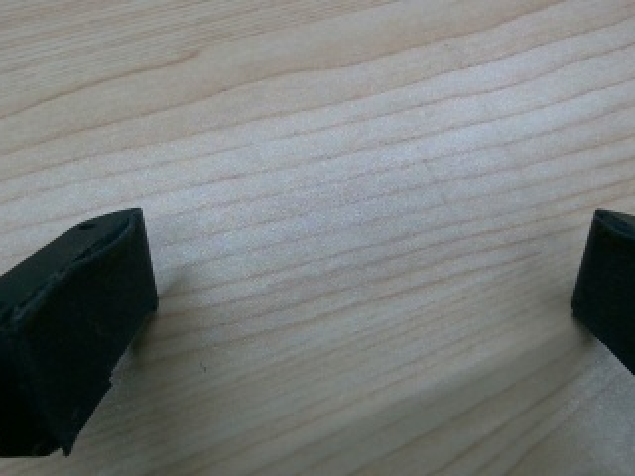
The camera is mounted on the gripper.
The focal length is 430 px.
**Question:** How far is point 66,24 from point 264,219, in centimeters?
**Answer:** Best guess: 10 centimeters.

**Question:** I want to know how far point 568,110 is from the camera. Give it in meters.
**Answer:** Approximately 0.14 meters.

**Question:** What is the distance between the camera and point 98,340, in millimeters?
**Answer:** I'd estimate 75 millimeters.

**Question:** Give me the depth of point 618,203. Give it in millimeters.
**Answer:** 133 millimeters, roughly.

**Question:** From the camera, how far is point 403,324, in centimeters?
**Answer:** About 12 centimeters from the camera.

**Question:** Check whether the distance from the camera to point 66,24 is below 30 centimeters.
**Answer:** Yes.

